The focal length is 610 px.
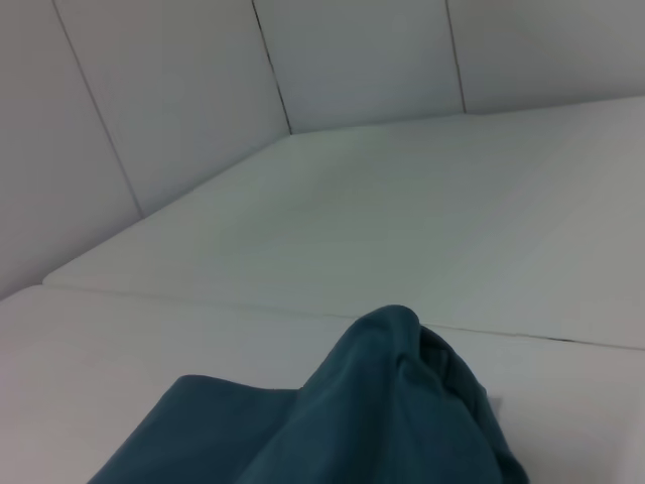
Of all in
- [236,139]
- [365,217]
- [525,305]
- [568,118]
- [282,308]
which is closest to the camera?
[525,305]

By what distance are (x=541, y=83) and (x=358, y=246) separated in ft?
1.546

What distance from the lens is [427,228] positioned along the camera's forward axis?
0.647 metres

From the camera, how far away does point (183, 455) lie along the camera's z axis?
0.361 m

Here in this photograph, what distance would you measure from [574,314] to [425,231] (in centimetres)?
22.4

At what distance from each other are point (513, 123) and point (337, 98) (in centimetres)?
37.6

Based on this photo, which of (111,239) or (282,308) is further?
(111,239)

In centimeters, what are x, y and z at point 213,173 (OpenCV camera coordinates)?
(-21.1, -12.9, 111.8)

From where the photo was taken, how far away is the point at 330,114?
1.188m

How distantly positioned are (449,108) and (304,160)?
0.261 m

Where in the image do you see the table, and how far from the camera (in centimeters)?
(303, 314), 55.1 centimeters

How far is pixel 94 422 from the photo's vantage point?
48.6 centimetres

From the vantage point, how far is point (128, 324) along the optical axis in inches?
25.29

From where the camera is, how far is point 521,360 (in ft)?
1.342

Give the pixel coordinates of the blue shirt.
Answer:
(383, 413)

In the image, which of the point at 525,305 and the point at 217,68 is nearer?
the point at 525,305

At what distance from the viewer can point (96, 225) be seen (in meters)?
0.944

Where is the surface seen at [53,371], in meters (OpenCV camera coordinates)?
(-0.263, 0.121, 0.590)

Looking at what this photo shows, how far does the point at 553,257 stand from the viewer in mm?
519
